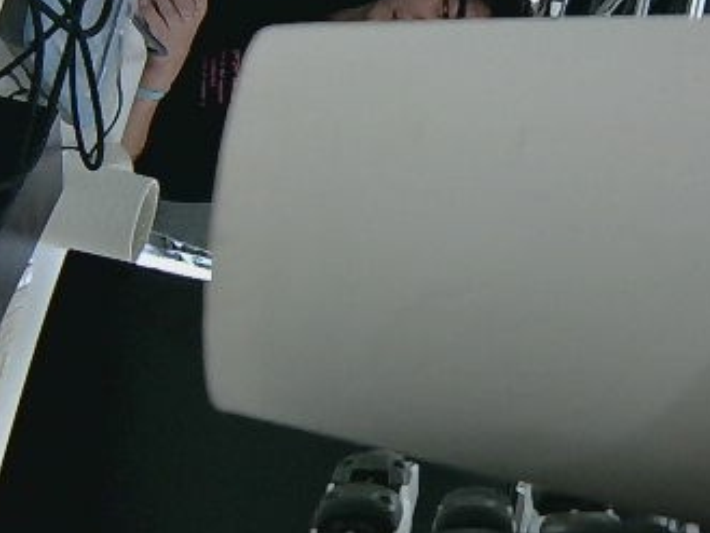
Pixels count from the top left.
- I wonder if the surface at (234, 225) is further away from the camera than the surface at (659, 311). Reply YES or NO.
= YES
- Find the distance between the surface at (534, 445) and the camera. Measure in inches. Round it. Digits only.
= 5
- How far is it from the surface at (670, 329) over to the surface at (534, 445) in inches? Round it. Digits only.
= 1
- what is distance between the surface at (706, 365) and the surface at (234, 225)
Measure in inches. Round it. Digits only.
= 2
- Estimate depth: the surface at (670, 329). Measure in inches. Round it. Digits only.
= 4
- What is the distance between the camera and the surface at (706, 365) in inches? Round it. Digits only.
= 4
